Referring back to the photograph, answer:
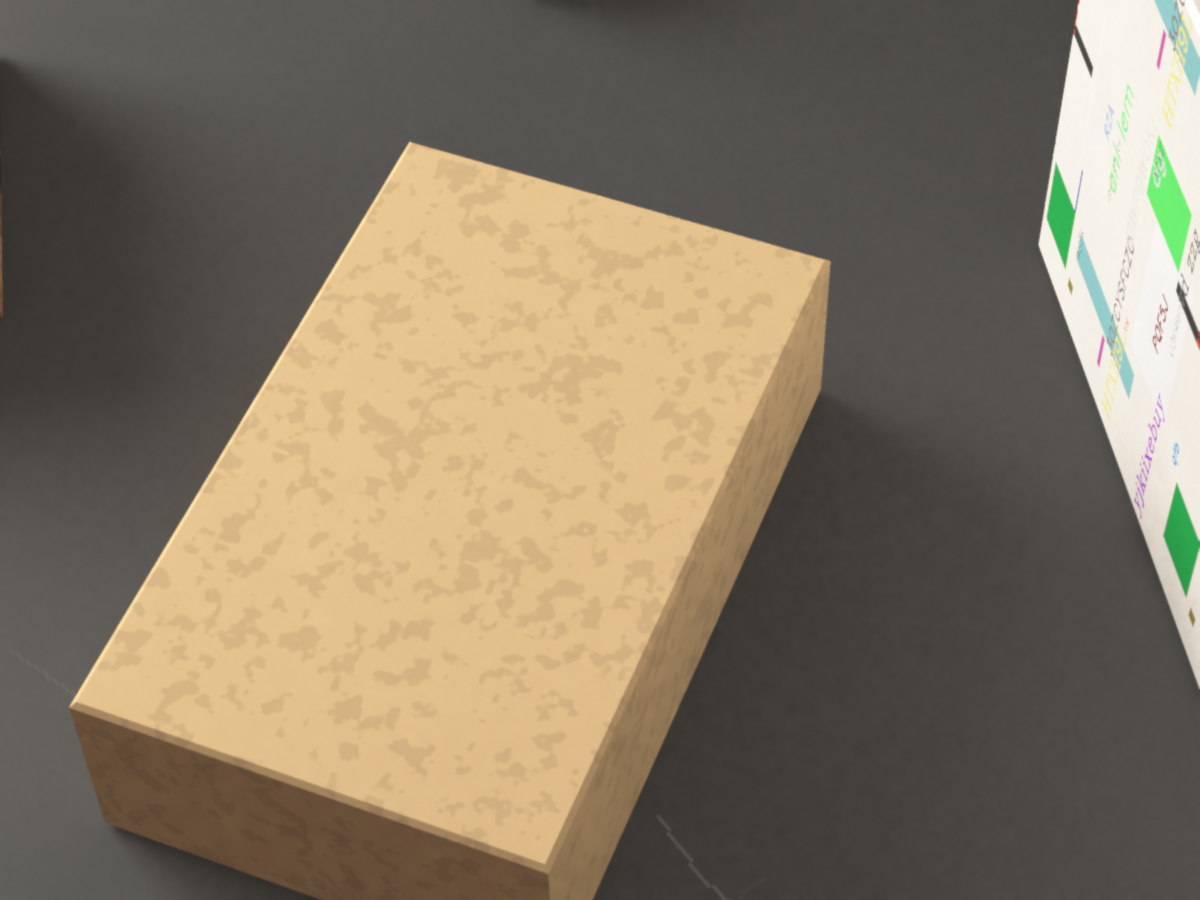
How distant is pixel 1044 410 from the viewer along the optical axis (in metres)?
0.45

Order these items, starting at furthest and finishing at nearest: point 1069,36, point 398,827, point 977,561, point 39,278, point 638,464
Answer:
point 1069,36 > point 39,278 > point 977,561 > point 638,464 > point 398,827

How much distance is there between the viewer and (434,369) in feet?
1.37

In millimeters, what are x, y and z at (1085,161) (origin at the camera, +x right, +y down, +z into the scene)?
(76, -45, 437)

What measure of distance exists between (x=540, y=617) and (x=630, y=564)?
0.01 meters

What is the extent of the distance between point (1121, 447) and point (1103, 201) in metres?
0.04

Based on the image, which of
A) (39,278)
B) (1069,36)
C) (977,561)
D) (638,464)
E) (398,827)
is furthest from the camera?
(1069,36)

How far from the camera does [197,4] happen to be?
0.51m

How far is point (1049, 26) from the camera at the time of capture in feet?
1.66

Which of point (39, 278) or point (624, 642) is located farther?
point (39, 278)

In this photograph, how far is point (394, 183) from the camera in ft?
1.44

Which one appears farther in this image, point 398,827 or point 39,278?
point 39,278

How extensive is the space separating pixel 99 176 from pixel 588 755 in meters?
0.17

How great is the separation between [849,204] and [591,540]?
10.9cm

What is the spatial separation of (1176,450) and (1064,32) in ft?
0.39

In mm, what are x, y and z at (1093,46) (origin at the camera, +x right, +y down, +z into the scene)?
(75, -62, 424)

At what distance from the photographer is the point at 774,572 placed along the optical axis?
1.421ft

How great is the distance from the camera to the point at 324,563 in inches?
15.55

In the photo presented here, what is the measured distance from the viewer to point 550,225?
43.4 cm

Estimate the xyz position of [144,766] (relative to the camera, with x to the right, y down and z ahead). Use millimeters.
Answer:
(-63, 44, 387)

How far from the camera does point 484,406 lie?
41.2 centimetres

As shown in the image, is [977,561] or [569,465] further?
[977,561]

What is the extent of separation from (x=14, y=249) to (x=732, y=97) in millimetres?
129
